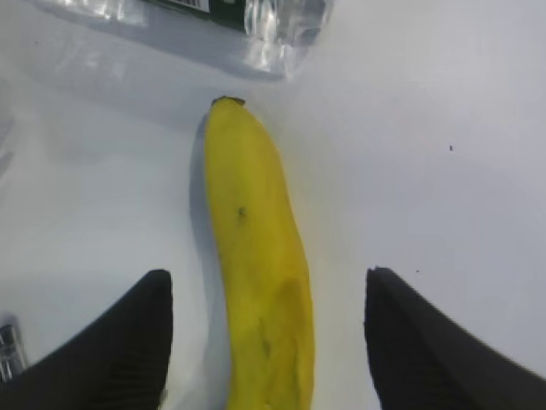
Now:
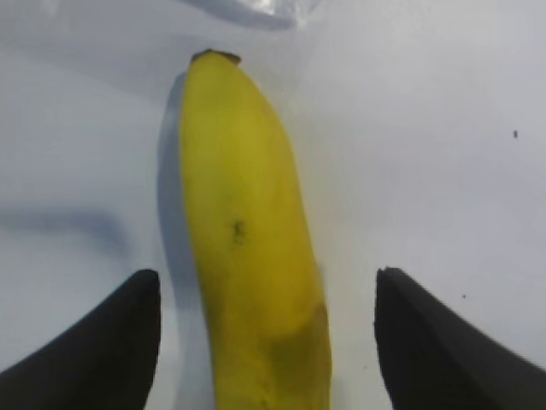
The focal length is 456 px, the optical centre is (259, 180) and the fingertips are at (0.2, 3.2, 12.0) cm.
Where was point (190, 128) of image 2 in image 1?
[211, 147]
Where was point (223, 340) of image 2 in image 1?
[233, 291]
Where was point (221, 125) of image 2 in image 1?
[230, 144]
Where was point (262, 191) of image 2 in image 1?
[257, 187]
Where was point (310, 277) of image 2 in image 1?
[294, 248]
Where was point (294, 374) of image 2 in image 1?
[283, 314]
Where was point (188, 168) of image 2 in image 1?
[209, 174]
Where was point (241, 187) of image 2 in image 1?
[244, 184]
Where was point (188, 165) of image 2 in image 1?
[209, 171]
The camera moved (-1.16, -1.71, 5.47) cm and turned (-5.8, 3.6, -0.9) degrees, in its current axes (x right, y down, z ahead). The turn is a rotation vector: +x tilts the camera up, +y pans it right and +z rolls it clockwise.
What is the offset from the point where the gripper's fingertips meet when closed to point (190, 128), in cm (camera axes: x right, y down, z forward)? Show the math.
Same point in image 1: (211, 147)
Lens distortion: small
Corrected for the turn = (211, 147) rotated by (5.8, -3.6, 0.9) degrees = (182, 99)
Parallax in y = 99 - 128 = -29 px
Pixels from centre = 99 - 180 = -81 px
Depth = (focal length * move down - pixels from centre * move ahead) / parallax = (456 * (-1.71) - (-81) * 5.47) / (-29) = (-779.76 - (-443.07)) / (-29) = -336.69 / (-29) = 11.6 cm
Right of the camera = (x - centre x) * depth / focal length = (190 - 259) * 11.6 / 456 = -1.8 cm
Down from the camera = (y - centre y) * depth / focal length = (128 - 180) * 11.6 / 456 = -1.3 cm
Offset = (right, down, depth) - fingertips = (-1.8, -1.3, 11.6) - (0.2, 3.2, 12.0) = (-2.0, -4.5, -0.4) cm
Between the fingers? no
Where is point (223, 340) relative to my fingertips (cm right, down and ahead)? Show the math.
Same point in image 1: (233, 291)
Lens distortion: small
Corrected for the turn = (233, 291) rotated by (5.8, -3.6, 0.9) degrees = (204, 243)
Parallax in y = 243 - 340 = -97 px
Pixels from centre = 243 - 180 = 63 px
Depth = (focal length * move down - pixels from centre * move ahead) / parallax = (456 * (-1.71) - 63 * 5.47) / (-97) = (-779.76 - 344.61) / (-97) = -1124.37 / (-97) = 11.6 cm
Right of the camera = (x - centre x) * depth / focal length = (223 - 259) * 11.6 / 456 = -0.9 cm
Down from the camera = (y - centre y) * depth / focal length = (340 - 180) * 11.6 / 456 = 4.1 cm
Offset = (right, down, depth) - fingertips = (-0.9, 4.1, 11.6) - (0.2, 3.2, 12.0) = (-1.1, 0.9, -0.4) cm
Between the fingers? yes
